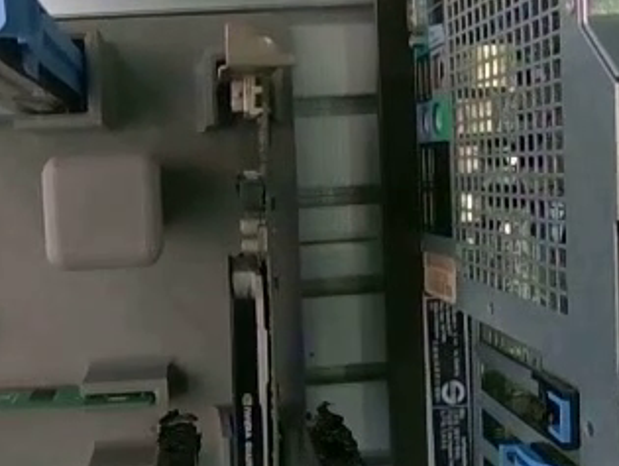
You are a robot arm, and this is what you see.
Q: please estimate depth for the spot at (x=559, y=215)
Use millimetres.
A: The camera is 213 mm from the spot at (x=559, y=215).
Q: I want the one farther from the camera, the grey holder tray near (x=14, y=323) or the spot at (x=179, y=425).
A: I think the grey holder tray near (x=14, y=323).
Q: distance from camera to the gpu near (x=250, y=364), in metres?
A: That's 0.263 m.
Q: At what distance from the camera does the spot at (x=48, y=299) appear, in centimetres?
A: It's roughly 32.3 cm from the lens.
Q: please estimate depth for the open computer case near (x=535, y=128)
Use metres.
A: About 0.224 m from the camera.
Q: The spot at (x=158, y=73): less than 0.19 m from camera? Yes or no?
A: No.
